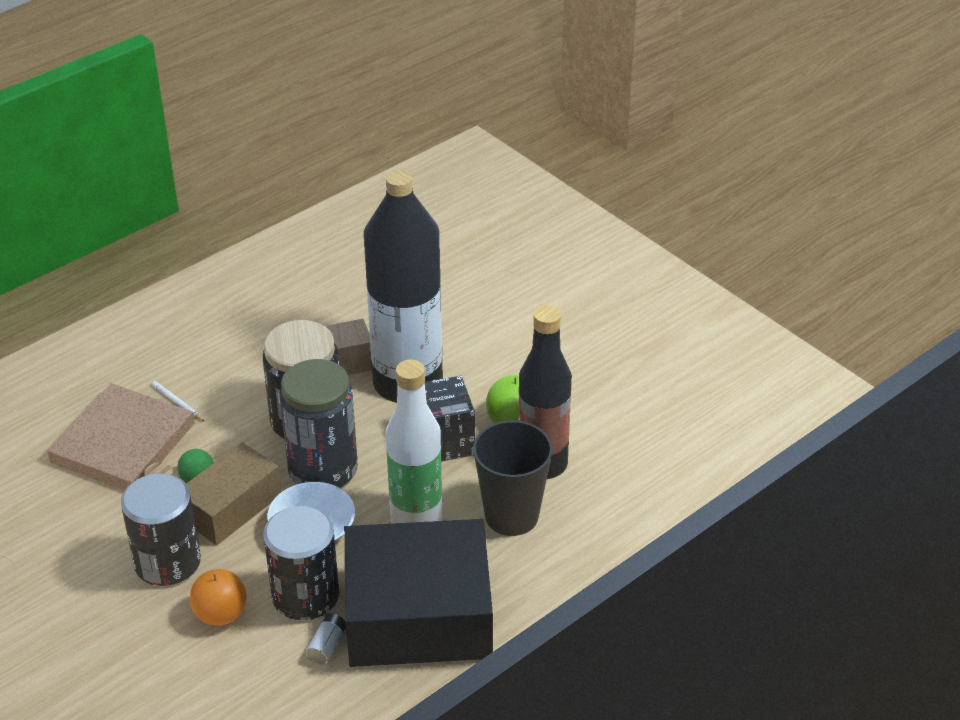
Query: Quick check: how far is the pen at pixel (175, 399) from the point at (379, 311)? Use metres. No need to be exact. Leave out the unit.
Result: 0.3
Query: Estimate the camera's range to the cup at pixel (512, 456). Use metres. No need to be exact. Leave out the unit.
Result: 1.9
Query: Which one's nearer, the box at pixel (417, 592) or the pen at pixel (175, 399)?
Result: box
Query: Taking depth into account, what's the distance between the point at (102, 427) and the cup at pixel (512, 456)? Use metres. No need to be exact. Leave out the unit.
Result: 0.5
